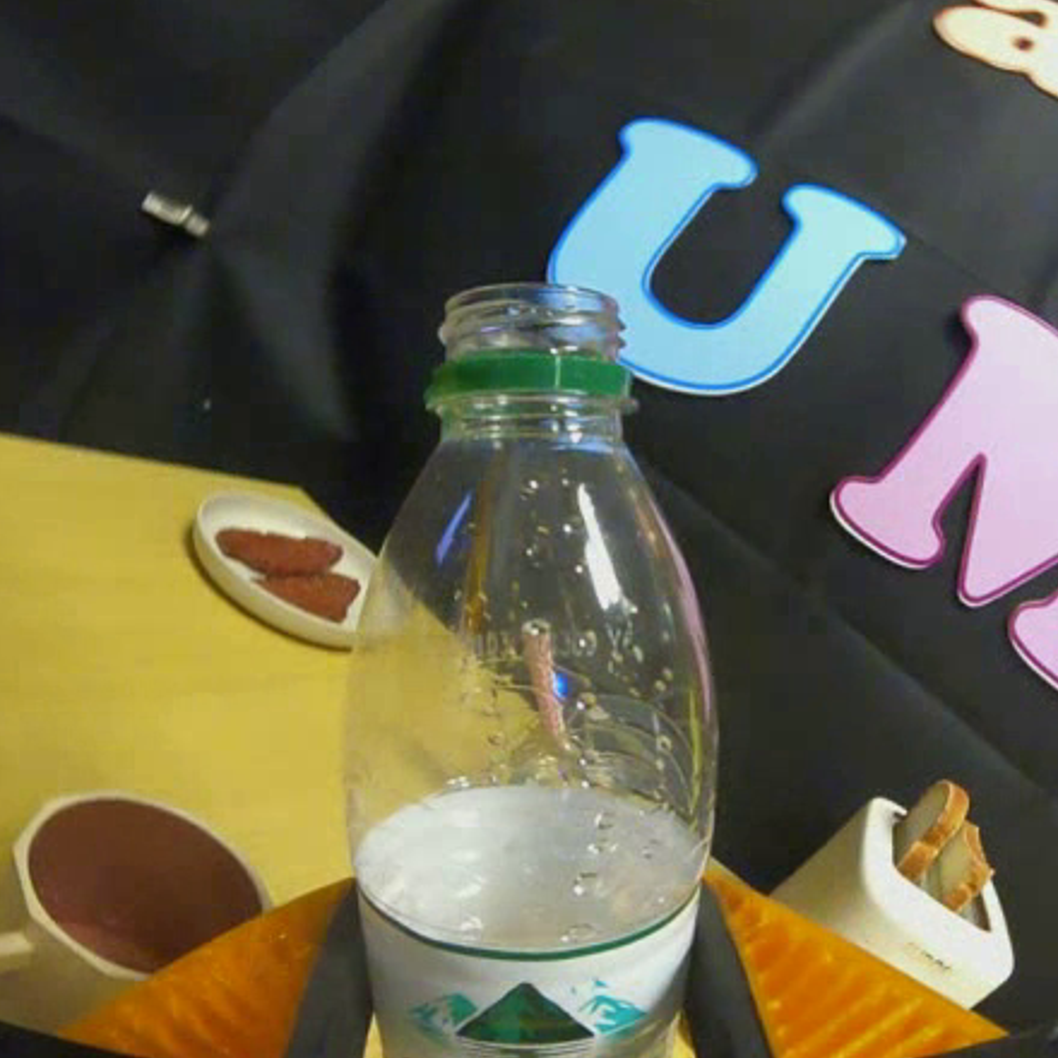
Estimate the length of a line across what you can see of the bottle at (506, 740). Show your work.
Real span ≈ 5.4 cm
Edges: (342, 740), (715, 740)
Span in the image = 715 − 342 = 373 px
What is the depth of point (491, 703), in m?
0.102
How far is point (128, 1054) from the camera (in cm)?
6.7
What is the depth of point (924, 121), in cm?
61.4
